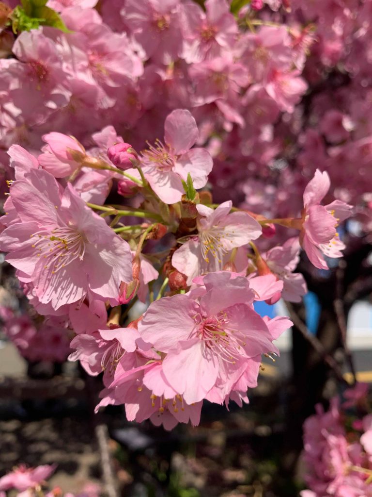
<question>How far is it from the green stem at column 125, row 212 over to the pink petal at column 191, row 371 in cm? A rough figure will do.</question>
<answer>5</answer>
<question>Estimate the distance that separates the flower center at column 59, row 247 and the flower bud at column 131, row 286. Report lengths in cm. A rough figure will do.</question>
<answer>2</answer>
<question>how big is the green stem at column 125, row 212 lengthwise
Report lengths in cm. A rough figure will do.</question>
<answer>2</answer>
